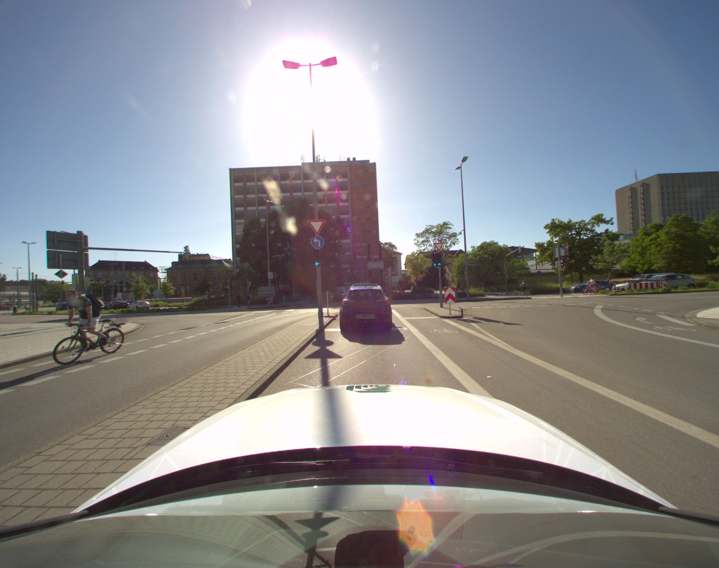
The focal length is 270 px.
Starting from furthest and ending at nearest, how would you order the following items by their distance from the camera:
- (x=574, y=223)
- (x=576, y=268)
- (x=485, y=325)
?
(x=574, y=223) > (x=576, y=268) > (x=485, y=325)

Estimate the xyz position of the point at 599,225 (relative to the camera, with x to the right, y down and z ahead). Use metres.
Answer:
(37.33, -8.92, 42.71)

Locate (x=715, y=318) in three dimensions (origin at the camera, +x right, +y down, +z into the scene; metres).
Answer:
(11.76, 1.18, 9.01)

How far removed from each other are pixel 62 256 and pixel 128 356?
1773 centimetres

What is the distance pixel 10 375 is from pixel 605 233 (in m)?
59.1

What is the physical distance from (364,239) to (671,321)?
235ft

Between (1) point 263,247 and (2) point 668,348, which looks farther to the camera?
(1) point 263,247

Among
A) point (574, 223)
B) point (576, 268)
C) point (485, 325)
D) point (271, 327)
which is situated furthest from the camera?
point (574, 223)

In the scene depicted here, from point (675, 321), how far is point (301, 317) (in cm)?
1475

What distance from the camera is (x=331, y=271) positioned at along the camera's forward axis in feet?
171

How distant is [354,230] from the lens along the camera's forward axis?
78.7 metres

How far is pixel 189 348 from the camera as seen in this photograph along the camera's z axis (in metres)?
7.25

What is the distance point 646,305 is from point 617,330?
23.4 feet

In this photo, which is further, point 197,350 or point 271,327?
point 271,327

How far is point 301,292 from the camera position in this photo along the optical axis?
62.9 metres

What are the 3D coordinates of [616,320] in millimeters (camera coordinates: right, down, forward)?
(9197, 1367, 9808)

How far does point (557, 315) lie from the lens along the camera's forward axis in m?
11.4

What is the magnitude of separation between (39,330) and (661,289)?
43.0 metres

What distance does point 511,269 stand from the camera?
39862 mm

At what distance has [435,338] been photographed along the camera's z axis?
7.55m

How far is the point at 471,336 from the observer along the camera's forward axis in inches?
303

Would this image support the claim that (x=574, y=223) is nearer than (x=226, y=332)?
No

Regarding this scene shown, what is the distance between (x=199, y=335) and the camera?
9.80 metres
